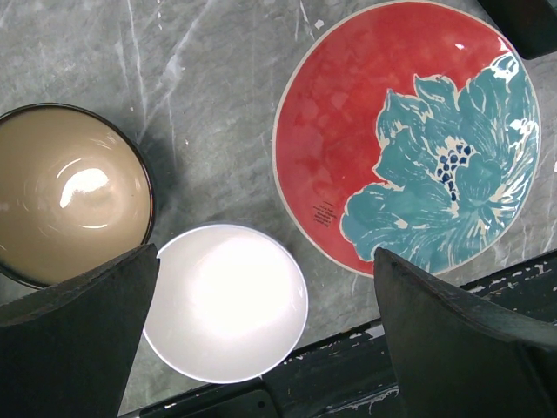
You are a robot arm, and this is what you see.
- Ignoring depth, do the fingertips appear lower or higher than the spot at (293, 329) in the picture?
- higher
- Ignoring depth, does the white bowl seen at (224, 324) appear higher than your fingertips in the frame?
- no
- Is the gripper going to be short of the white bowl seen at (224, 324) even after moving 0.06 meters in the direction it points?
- no
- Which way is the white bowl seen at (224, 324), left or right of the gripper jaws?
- left
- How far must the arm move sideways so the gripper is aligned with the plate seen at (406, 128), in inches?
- 4.3 inches right
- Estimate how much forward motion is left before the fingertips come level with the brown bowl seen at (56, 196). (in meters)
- about 0.107 meters
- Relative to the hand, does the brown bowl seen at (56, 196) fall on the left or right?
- left
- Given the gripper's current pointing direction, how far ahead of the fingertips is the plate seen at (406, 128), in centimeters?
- about 16.6 centimeters
